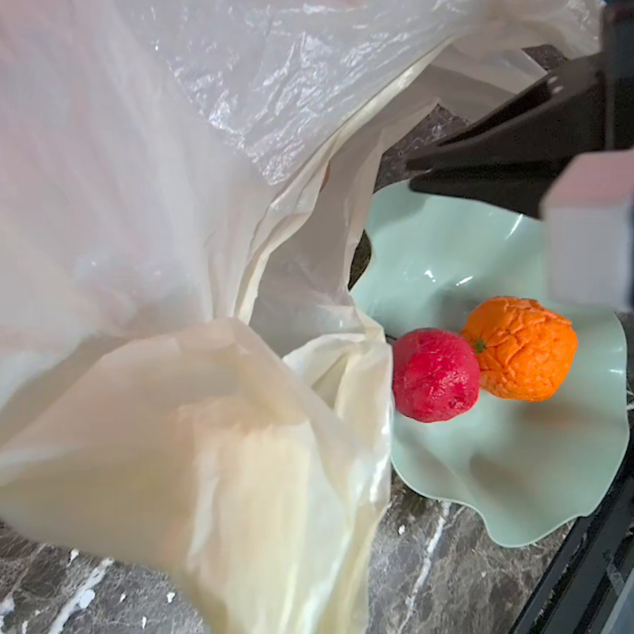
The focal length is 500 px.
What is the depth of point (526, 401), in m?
0.36
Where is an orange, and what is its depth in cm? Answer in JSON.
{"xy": [523, 339], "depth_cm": 31.7}
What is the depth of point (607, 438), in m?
0.33
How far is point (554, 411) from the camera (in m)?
0.35
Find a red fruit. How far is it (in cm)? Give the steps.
Pixel: (434, 358)
Endpoints: (435, 421), (437, 330)
Size in the image = √((437 - 435)² + (421 - 330)²) = 91 px
Physical size ≈ 5.2 cm
Depth = focal length · physical size / size in the image = 500 · 5.2 / 91 = 28.6 cm
